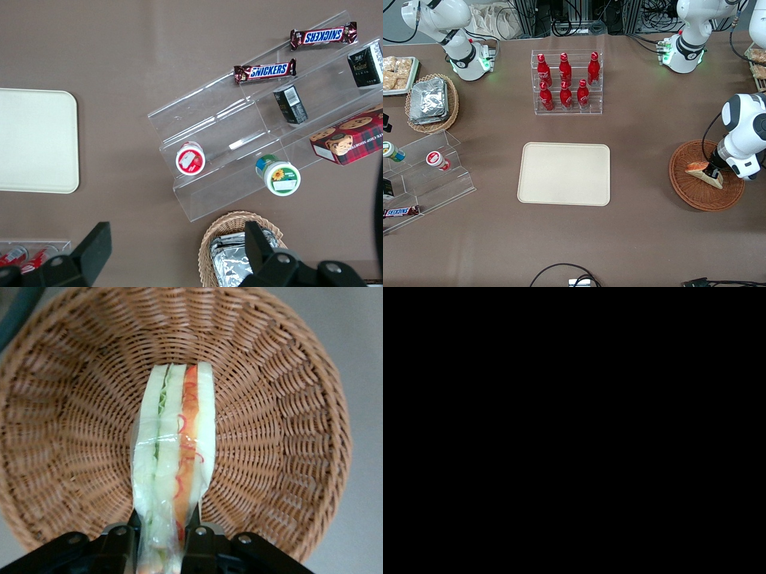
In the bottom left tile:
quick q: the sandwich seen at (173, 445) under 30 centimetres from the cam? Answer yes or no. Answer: Yes.
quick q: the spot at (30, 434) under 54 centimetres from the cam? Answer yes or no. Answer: Yes.
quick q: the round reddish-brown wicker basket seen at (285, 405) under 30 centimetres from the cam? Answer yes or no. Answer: Yes.
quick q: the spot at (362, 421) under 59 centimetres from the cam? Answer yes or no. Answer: Yes.
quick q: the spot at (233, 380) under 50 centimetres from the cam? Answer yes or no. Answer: Yes.
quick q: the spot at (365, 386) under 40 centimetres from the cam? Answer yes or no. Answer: Yes.
